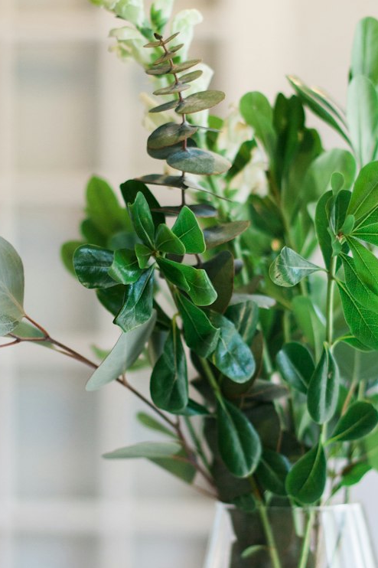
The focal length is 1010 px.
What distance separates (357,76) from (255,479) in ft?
0.71

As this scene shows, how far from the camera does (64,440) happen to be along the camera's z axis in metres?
2.27

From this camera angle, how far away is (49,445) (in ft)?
7.47

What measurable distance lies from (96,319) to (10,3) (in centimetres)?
73

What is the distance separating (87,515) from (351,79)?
1.79 metres

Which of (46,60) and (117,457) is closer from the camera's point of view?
(117,457)

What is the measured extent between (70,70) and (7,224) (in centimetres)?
38

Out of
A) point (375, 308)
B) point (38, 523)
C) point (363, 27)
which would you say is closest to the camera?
point (375, 308)

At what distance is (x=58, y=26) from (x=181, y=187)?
1872 millimetres

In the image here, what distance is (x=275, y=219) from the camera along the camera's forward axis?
59 centimetres

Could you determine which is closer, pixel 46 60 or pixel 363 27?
pixel 363 27

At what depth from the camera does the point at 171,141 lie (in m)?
0.48

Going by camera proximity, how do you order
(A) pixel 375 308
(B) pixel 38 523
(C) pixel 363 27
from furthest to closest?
1. (B) pixel 38 523
2. (C) pixel 363 27
3. (A) pixel 375 308

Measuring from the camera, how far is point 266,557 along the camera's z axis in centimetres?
52

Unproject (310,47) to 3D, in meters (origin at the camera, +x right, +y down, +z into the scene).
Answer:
(0.27, -0.52, 2.28)

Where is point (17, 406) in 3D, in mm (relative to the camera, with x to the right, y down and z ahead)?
(-386, 274, 2275)

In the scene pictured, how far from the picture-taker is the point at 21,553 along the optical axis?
2.26 metres

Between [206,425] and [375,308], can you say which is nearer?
[375,308]

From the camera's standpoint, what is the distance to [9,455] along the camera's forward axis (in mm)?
2215

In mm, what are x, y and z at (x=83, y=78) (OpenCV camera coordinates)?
(-237, -462, 2323)

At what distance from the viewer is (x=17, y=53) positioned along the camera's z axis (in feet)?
7.57

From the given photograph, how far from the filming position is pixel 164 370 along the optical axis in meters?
0.49

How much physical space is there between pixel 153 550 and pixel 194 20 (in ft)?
6.05
